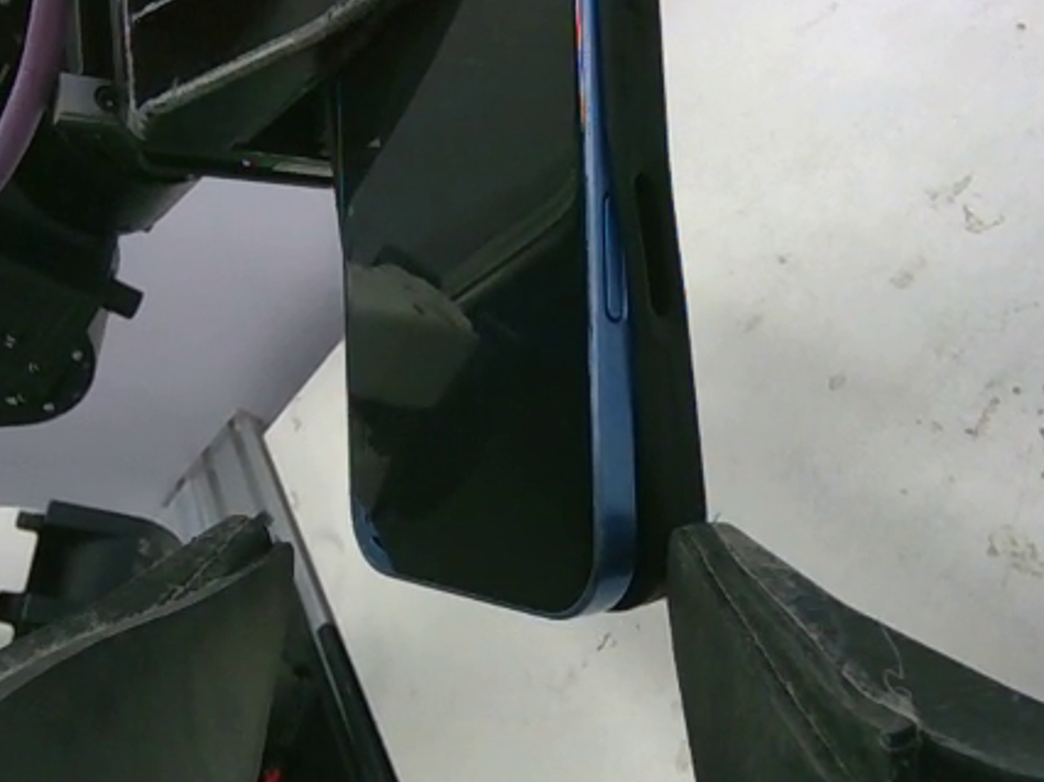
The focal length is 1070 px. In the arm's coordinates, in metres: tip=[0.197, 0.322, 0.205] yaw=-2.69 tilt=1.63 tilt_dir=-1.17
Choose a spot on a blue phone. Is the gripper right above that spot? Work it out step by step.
Blue phone: at (476, 192)
Where the gripper would land: (524, 568)
Error right in the picture ≈ 0.018 m, after correcting for the viewing angle (in raw pixels, the point is left of the landing spot)
Error up in the picture ≈ 0.044 m
Picture right, in the arm's axes = (cos(yaw), sin(yaw)) = (cos(-2.69), sin(-2.69)) = (-0.900, -0.436)
Picture up, in the arm's axes = (-sin(yaw), cos(yaw)) = (0.436, -0.900)
Move = error right × picture right + error up × picture up = 0.018 × (-0.900, -0.436) + 0.044 × (0.436, -0.900) = (0.003, -0.047) m
Target = tip + move = (0.197, 0.322) + (0.003, -0.047) = (0.200, 0.275) m
Distance to move = √(0.003² + (-0.047)²) = 0.047 m
Lined up (within 0.02 m)? 0.047 ≥ 0.02, so no
